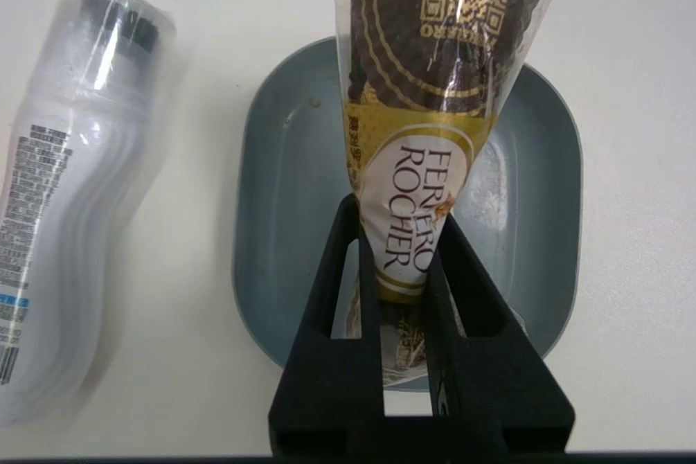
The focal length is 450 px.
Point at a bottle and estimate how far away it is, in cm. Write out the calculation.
Pixel: (43, 207)
Edge pixels: (2, 191), (121, 235)
Size in pixels = √((121 - 2)² + (235 - 191)²) = 127 px
Real size ≈ 4.5 cm
Distance from the camera = focal length × real size / size in pixels = 450 × 4.5 / 127 = 15.9 cm
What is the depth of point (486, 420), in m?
0.07
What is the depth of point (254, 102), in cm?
17.3
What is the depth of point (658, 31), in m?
0.21
